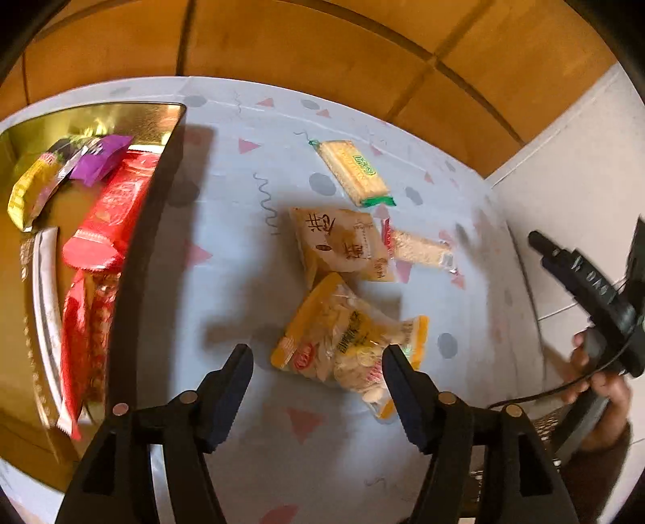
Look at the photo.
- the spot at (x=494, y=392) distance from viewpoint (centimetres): 23.9
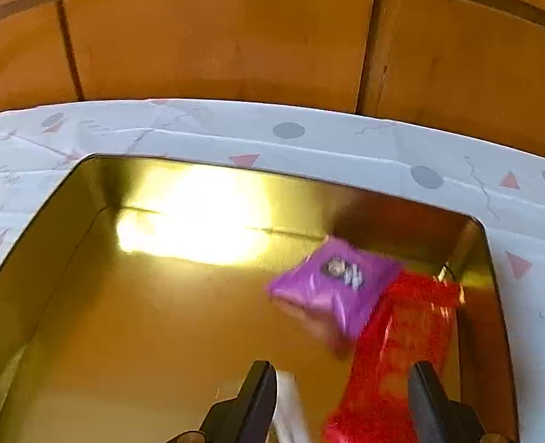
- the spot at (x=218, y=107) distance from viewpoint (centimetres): 40.1
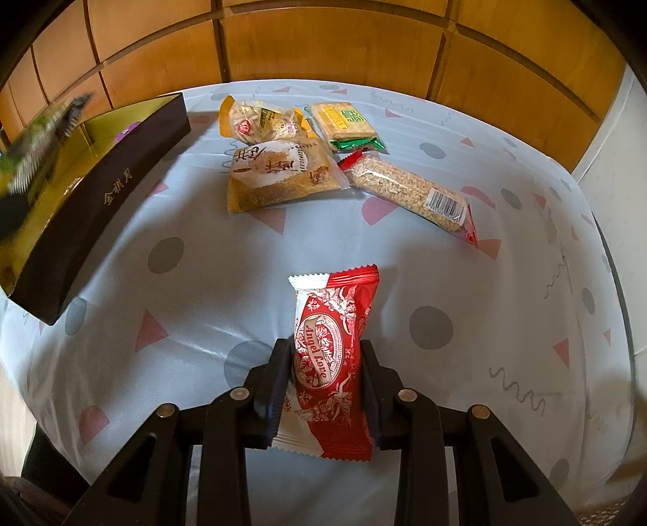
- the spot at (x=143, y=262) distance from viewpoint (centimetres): 14.8
